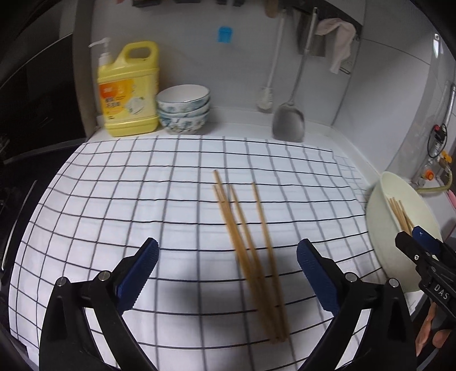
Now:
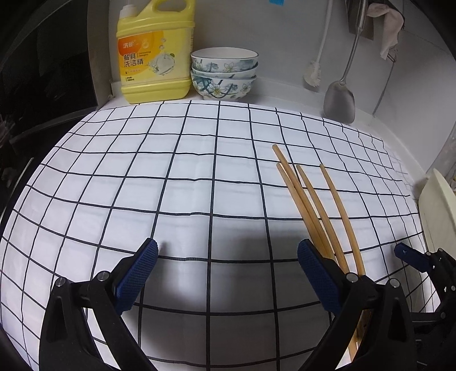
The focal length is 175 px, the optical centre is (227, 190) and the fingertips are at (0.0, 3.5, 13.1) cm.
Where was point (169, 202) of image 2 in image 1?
[139, 215]
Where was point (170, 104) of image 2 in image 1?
[142, 139]
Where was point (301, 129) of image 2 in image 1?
[243, 153]
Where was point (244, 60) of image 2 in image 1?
[195, 101]
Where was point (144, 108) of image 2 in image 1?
[123, 143]
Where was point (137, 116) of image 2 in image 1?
[118, 151]
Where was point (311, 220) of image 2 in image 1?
[230, 225]
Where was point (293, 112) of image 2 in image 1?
[239, 138]
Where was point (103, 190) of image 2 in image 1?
[97, 207]
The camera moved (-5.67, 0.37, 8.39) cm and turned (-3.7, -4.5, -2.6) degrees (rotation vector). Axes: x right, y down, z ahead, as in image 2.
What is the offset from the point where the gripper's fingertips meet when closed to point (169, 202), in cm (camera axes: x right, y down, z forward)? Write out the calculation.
Match in image 1: (139, 215)
Lens distortion: too large to triangulate
Estimated depth ≈ 14.9 cm
Right of the camera ≈ -5.2 cm
Down from the camera ≈ 1.1 cm
From the fingertips = (right, down, depth) − fingertips = (-5.2, 1.1, 14.9) − (0.0, 3.5, 13.1) = (-5.2, -2.4, 1.8) cm
Between the fingers? no
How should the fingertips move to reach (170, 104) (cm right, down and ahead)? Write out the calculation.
Match in image 1: (142, 139)
Lens distortion: too large to triangulate
Estimated depth ≈ 24.8 cm
Right of the camera ≈ -9.4 cm
Down from the camera ≈ -14.1 cm
From the fingertips = (right, down, depth) − fingertips = (-9.4, -14.1, 24.8) − (0.0, 3.5, 13.1) = (-9.4, -17.6, 11.7) cm
Between the fingers? no
